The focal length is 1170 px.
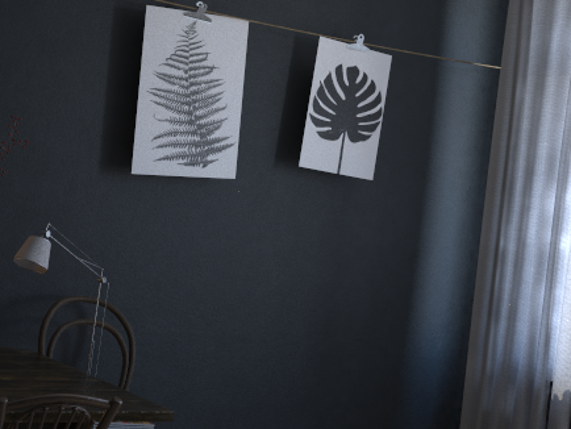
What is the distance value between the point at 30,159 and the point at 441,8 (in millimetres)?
2128

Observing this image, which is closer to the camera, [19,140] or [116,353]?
[19,140]

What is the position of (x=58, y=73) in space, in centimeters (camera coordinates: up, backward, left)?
(54, -446, 86)

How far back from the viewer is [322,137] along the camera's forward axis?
502cm

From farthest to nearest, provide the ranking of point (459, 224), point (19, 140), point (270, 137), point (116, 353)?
point (459, 224) > point (270, 137) > point (116, 353) > point (19, 140)

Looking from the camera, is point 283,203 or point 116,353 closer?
point 116,353

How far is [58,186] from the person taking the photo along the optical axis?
4.50 meters

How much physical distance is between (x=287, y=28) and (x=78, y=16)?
2.92ft

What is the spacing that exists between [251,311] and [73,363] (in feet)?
2.66

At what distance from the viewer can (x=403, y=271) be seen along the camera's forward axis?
5.45 meters

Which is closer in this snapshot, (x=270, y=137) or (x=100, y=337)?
(x=100, y=337)

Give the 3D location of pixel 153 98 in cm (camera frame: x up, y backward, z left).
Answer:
(46, -458, 51)

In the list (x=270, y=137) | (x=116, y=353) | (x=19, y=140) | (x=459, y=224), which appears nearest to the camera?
(x=19, y=140)

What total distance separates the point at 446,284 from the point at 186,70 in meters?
1.77

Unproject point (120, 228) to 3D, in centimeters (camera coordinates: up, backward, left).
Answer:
(-5, -465, 64)

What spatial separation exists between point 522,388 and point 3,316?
2238 mm

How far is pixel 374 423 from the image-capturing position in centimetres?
542

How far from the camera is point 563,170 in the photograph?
5058 mm

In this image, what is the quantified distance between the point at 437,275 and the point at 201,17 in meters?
1.76

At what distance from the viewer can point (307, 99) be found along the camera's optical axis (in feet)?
16.7

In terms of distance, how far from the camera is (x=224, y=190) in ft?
16.1

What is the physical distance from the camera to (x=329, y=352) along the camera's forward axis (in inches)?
207

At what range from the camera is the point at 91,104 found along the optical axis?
4.55 metres
